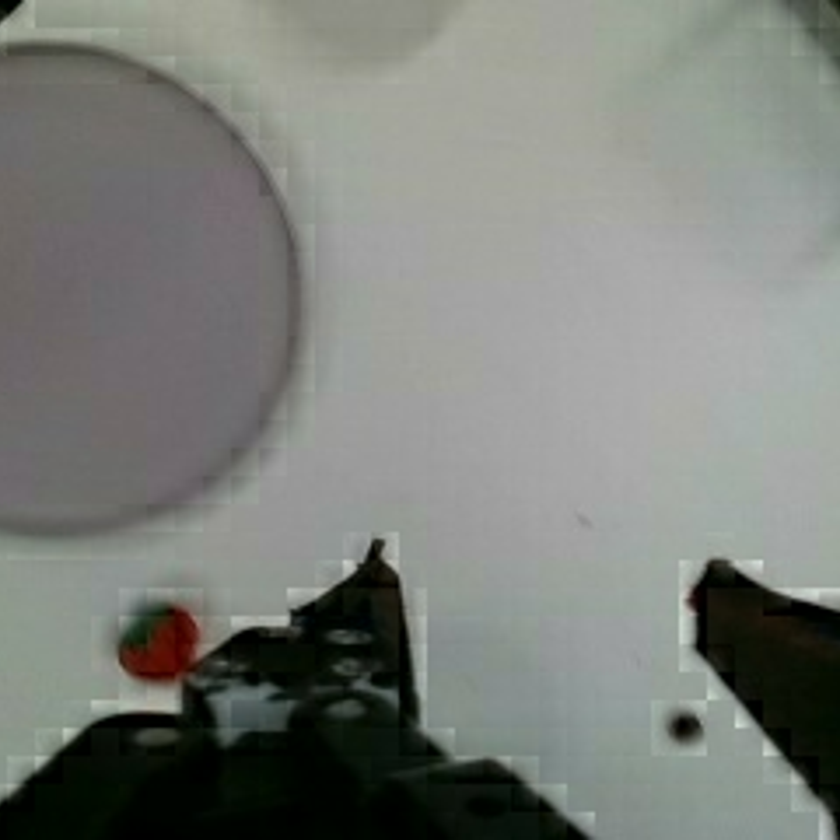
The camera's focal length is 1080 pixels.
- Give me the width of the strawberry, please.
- 4.0 cm
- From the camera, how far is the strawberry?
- 54.1 cm
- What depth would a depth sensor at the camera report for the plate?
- 53.1 cm
